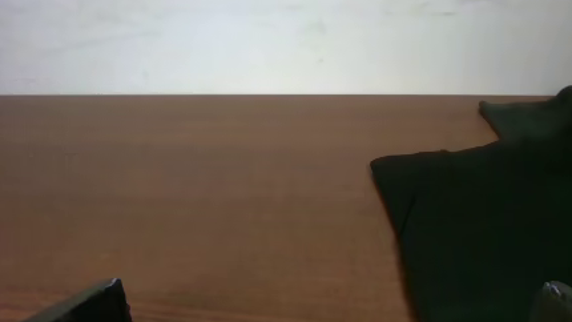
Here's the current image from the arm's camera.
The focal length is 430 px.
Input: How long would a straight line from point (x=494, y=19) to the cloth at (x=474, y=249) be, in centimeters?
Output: Estimated: 36 cm.
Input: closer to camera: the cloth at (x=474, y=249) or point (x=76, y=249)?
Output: The cloth at (x=474, y=249) is closer to the camera.
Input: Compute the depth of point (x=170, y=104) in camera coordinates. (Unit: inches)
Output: Looks like 26 in.
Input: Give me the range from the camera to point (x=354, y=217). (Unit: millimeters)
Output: 393 mm from the camera.
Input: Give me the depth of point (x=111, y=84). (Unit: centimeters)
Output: Point (x=111, y=84) sits about 70 cm away.
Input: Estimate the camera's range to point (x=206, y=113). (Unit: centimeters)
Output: Approximately 62 cm.
